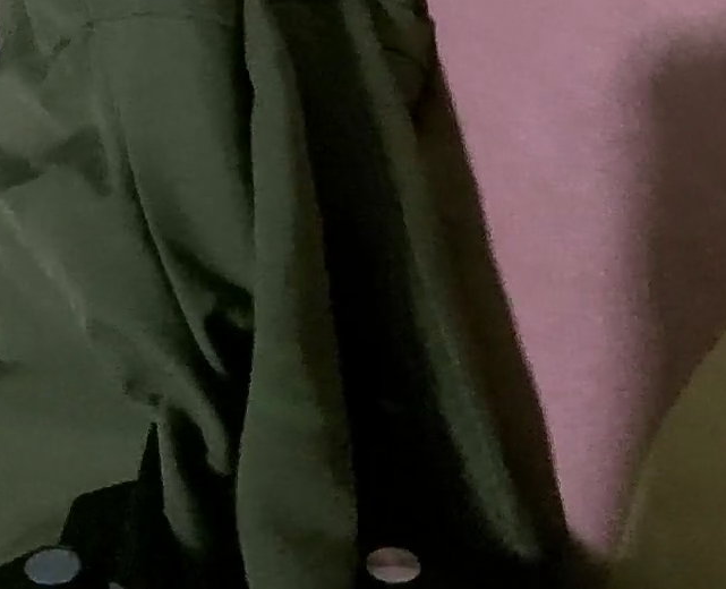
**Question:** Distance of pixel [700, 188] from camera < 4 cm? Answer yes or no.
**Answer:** no

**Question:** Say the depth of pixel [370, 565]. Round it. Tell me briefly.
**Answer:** Estimated at 8 cm.

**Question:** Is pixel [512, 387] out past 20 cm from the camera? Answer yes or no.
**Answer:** no

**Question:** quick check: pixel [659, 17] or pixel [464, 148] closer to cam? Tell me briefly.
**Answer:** Pixel [659, 17], it seems.

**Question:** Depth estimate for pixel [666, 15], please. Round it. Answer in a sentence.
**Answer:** The camera is 9 cm from pixel [666, 15].

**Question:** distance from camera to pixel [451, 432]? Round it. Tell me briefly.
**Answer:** Approximately 10 cm.

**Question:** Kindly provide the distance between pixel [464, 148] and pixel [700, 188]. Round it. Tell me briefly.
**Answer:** Roughly 5 cm in a straight line.

